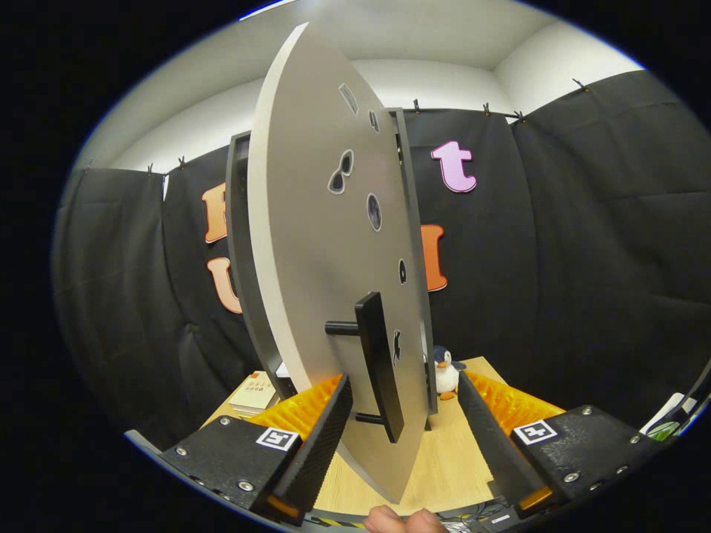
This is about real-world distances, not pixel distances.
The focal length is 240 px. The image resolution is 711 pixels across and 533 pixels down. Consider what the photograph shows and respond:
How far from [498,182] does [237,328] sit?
132.1 cm

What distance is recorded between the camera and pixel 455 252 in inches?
34.18

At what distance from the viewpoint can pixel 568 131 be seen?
1.745 ft

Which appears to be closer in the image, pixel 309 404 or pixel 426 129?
pixel 309 404

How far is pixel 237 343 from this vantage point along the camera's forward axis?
0.975 meters

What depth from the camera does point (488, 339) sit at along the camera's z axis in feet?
2.882

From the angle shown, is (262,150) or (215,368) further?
(215,368)

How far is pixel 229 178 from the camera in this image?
42.5 cm

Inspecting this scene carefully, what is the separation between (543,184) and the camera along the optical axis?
737 mm

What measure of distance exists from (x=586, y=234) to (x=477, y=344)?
2.335 feet

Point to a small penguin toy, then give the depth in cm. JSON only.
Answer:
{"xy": [445, 370], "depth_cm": 61.1}

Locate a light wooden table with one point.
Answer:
(447, 459)

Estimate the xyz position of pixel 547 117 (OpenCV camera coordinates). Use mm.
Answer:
(779, -785, 596)

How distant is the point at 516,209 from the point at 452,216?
0.288m

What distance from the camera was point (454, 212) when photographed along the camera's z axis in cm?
85.3

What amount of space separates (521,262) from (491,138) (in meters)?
0.644

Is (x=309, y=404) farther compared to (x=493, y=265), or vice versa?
(x=493, y=265)

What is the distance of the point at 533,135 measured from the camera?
0.705 metres

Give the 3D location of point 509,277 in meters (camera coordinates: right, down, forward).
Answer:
(0.621, 0.049, 0.840)
